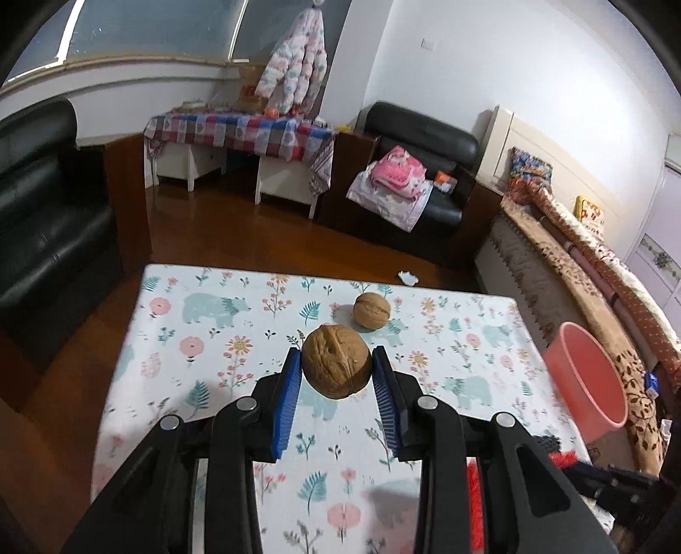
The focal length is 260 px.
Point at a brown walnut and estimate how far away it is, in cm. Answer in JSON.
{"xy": [335, 367], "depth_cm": 10.9}
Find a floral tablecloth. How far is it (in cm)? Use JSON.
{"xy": [221, 340], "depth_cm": 21.2}
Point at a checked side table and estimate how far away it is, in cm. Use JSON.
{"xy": [238, 133], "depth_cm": 118.0}
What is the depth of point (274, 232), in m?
1.310
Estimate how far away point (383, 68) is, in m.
1.361
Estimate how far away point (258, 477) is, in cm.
13.7
